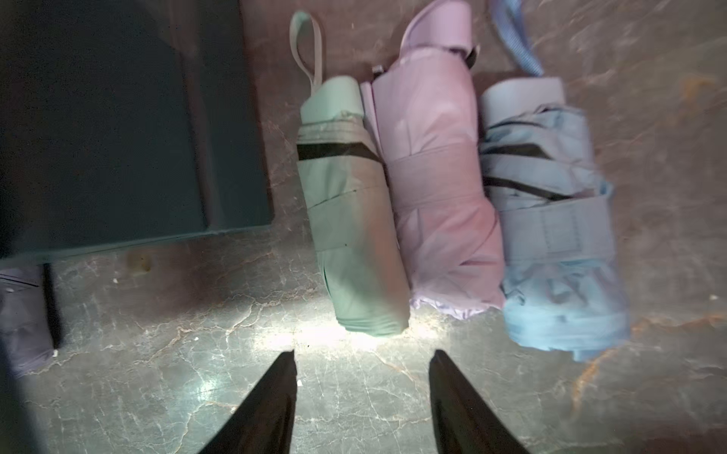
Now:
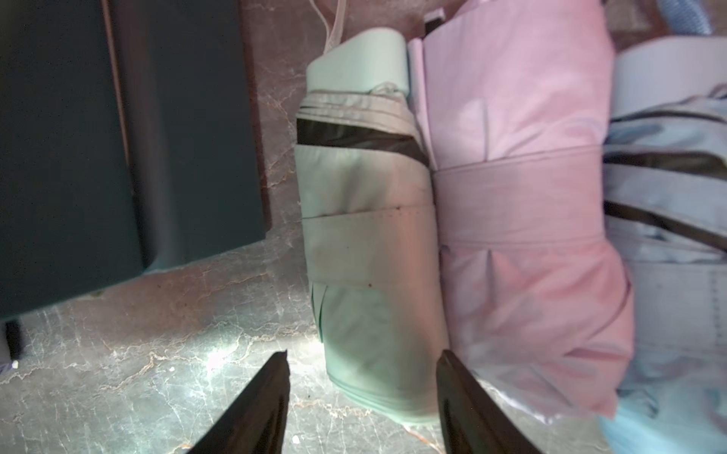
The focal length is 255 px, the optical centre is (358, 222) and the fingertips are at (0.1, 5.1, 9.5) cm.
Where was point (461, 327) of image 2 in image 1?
[408, 262]
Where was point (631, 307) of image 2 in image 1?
[498, 234]
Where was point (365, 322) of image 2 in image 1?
[349, 269]
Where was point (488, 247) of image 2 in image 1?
[417, 207]
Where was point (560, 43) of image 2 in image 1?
[441, 87]
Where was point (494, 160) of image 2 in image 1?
[414, 154]
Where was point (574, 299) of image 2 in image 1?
[463, 230]
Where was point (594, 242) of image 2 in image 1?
[474, 197]
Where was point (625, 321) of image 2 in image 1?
[495, 242]
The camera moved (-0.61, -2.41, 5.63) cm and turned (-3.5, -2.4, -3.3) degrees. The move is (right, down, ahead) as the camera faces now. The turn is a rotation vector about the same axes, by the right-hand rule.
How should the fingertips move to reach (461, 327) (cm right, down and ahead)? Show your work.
Same point in image 1: (408, 262)
Lens distortion: small
Corrected for the turn = (408, 262) rotated by (3.5, 2.4, 3.3) degrees = (417, 250)
Disparity in y = 250 - 327 = -77 px
Pixels from centre = 250 - 222 = 28 px
Depth = (focal length · move down - pixels from centre · move ahead) / disparity = (255 · (-2.41) - 28 · 5.63) / (-77) = (-614.55 - 157.64) / (-77) = -772.19 / (-77) = 10.0 cm
Right of the camera ≈ 4.0 cm
Down from the camera ≈ 3.9 cm
From the fingertips = (right, down, depth) - fingertips = (4.0, 3.9, 10.0) - (0.1, 5.1, 9.5) = (3.9, -1.2, 0.5) cm
Between the fingers? maybe
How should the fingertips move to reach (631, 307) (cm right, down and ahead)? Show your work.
Same point in image 1: (498, 234)
Lens distortion: small
Corrected for the turn = (498, 234) rotated by (3.5, 2.4, 3.3) degrees = (511, 227)
Disparity in x = 511 - 631 = -120 px
Pixels from centre = 511 - 358 = 153 px
Depth = (focal length · move right - pixels from centre · move ahead) / disparity = (255 · (-0.61) - 153 · 5.63) / (-120) = (-155.55 - 861.39) / (-120) = -1016.94 / (-120) = 8.5 cm
Right of the camera ≈ 9.1 cm
Down from the camera ≈ 2.6 cm
From the fingertips = (right, down, depth) - fingertips = (9.1, 2.6, 8.5) - (0.1, 5.1, 9.5) = (9.0, -2.5, -1.0) cm
Between the fingers? no
